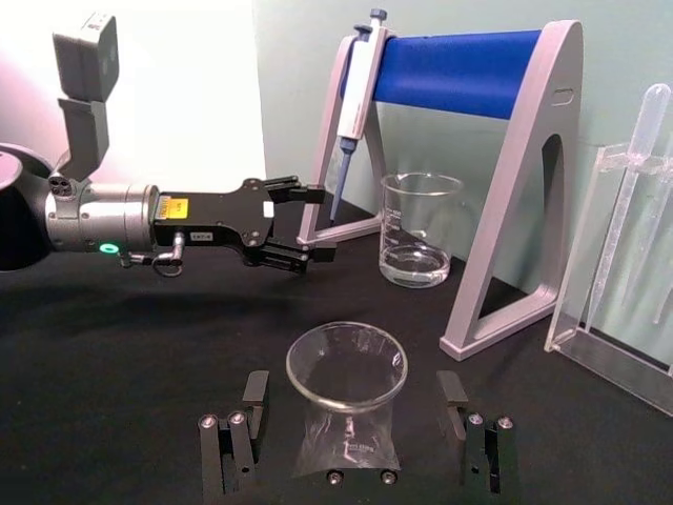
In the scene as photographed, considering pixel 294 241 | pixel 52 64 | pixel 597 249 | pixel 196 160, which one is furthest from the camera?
pixel 196 160

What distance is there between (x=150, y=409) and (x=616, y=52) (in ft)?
1.56

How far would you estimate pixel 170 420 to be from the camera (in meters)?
0.31

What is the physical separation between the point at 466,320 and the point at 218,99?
0.83 metres

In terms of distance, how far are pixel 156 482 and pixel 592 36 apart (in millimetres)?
485

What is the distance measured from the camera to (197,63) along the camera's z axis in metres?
0.92

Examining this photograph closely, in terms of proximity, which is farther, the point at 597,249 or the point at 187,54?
the point at 187,54

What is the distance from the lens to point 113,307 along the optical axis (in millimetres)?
445

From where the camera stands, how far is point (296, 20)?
77.8 centimetres

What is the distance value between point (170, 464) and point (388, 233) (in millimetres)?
310

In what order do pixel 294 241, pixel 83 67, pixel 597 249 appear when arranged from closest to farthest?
pixel 83 67
pixel 597 249
pixel 294 241

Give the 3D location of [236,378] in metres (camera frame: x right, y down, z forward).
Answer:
(-0.082, 0.105, 0.347)

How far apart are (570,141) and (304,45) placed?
22.98 inches

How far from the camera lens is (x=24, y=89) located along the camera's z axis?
0.80 meters

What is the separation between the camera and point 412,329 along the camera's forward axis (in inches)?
16.08

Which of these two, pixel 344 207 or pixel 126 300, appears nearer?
pixel 126 300

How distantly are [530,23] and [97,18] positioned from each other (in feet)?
1.24

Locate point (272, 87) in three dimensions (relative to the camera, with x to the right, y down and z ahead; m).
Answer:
(-0.138, -0.374, 0.936)

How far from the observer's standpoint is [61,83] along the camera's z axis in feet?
0.78

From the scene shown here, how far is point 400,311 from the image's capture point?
437mm

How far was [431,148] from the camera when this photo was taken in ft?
1.82

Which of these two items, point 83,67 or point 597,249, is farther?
point 597,249

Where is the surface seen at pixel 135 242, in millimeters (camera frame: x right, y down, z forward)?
(-157, -8, 325)
